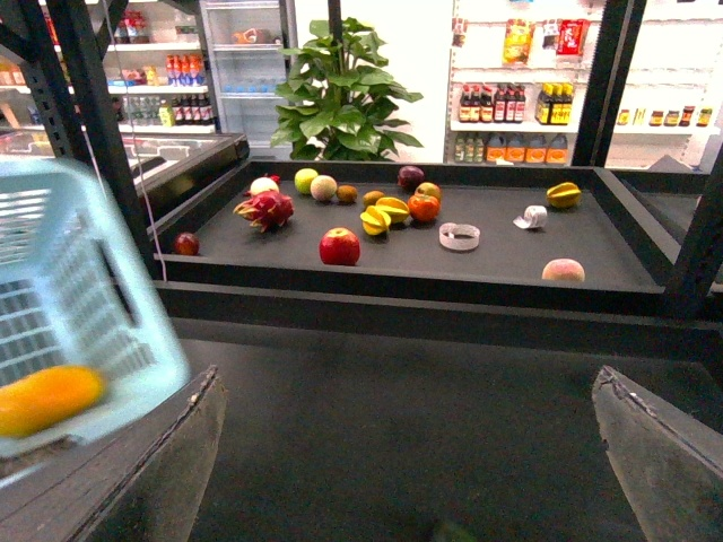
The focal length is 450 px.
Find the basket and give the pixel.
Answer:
[79,283]

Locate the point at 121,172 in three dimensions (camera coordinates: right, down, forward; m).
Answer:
(-0.455, -0.197, 0.845)

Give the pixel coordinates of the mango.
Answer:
[45, 398]

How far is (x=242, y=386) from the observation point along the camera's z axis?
720mm

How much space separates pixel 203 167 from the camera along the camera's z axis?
1379mm

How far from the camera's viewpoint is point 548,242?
1.12 m

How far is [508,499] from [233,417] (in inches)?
15.53

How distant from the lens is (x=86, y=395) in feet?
1.58

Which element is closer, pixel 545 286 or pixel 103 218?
pixel 103 218

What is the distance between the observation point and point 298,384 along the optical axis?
0.72 metres

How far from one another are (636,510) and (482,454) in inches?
22.07

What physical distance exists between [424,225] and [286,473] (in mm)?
809

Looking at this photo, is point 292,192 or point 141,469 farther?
point 292,192

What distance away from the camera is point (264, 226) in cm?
121.0

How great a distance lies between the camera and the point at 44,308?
1.822 feet

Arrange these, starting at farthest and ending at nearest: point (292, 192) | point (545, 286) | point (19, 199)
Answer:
point (292, 192) > point (545, 286) > point (19, 199)

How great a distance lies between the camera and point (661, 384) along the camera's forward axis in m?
0.69

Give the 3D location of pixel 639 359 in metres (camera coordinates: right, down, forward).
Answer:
(0.460, 0.138, 0.738)

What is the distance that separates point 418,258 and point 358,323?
1.067 feet
